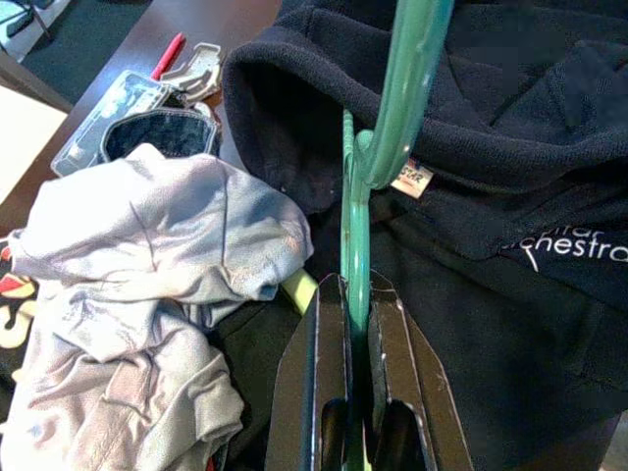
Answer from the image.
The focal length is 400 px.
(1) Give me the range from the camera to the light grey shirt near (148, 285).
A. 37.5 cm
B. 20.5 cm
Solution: B
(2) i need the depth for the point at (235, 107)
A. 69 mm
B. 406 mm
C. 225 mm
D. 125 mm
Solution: C
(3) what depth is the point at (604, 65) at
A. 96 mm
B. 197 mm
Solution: B
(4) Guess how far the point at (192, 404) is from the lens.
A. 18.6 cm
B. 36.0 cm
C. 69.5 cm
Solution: A
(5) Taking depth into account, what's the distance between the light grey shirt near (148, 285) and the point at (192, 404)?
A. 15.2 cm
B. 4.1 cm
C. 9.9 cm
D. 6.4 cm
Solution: D
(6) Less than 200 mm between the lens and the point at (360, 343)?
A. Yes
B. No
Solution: A
